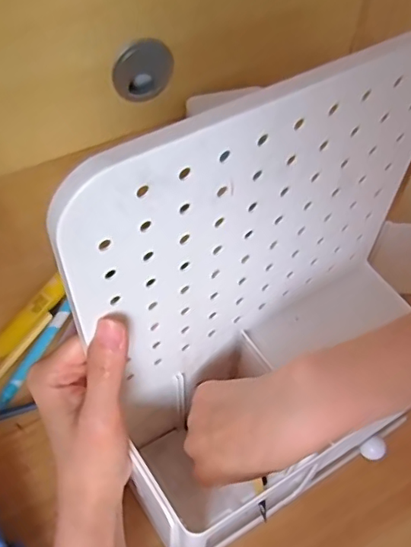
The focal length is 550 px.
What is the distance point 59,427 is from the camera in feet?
0.941

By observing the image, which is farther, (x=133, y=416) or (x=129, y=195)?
(x=133, y=416)

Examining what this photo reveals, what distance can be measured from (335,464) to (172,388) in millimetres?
141

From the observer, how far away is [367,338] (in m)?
0.296

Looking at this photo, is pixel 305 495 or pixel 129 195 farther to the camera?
pixel 305 495

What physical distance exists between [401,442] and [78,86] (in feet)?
1.497

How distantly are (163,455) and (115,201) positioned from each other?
0.839ft

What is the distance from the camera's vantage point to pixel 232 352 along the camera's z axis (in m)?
0.389

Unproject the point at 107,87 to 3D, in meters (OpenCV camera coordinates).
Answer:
(-0.101, -0.186, 0.594)

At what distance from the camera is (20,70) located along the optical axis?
546mm

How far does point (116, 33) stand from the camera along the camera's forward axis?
1.863 ft

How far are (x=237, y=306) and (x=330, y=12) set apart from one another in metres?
0.488

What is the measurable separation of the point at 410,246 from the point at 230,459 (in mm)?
258

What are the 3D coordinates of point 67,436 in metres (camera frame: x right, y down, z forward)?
(-0.075, 0.090, 0.285)

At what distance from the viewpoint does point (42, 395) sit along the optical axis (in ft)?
0.960

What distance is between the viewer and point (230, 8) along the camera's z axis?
0.625m

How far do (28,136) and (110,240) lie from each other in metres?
0.394

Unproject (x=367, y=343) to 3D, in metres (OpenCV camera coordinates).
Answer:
(0.089, 0.040, 0.296)

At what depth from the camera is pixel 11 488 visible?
0.396 metres

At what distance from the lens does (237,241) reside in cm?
29.4
